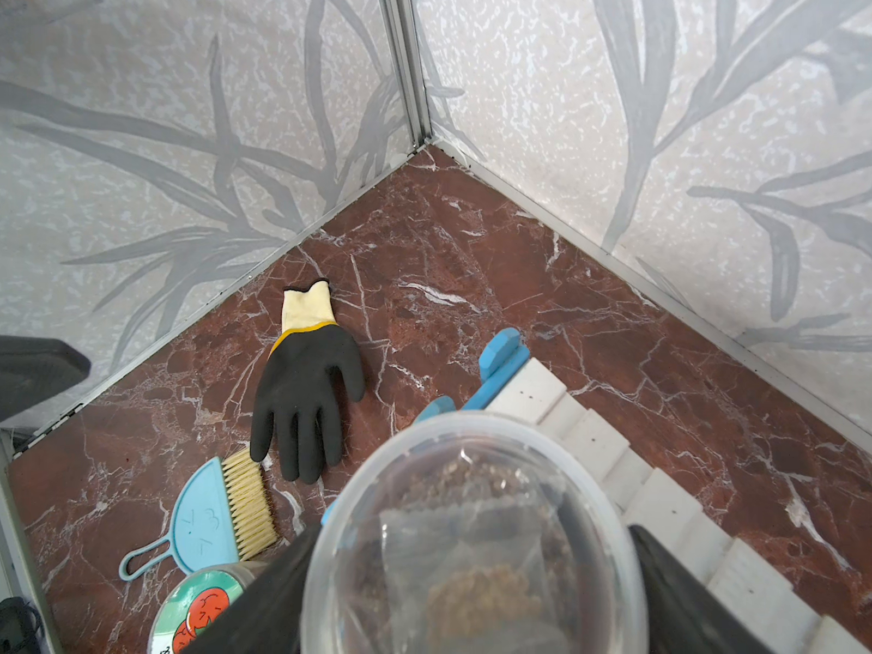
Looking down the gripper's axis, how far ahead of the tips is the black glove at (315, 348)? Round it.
34 centimetres

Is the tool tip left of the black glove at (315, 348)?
No

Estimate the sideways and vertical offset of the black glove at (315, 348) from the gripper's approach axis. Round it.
Left by 20 centimetres and down by 14 centimetres

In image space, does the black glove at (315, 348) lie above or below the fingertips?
Above

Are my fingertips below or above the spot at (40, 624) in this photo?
Above

